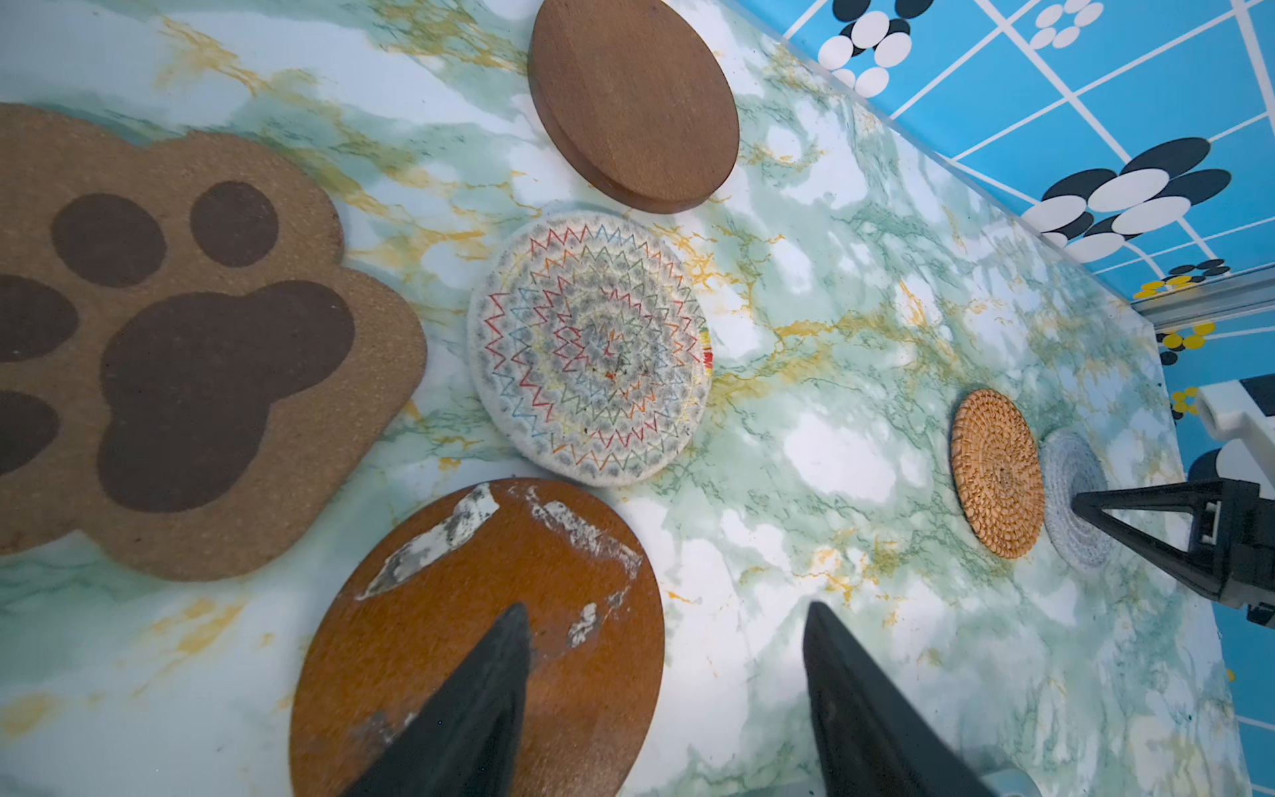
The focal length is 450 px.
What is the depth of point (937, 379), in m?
0.302
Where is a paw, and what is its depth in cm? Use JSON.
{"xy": [172, 332], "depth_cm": 12.1}
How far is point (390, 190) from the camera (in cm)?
16.0
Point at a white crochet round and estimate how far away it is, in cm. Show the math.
Pixel: (591, 345)
Edges: (498, 253), (688, 443)
Size in the image = sqrt((688 - 498)^2 + (443 - 253)^2) = 269 px
True size ≈ 10.3 cm
Distance = focal length * true size / size in the image = 450 * 10.3 / 269 = 17.2 cm
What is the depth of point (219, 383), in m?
0.123
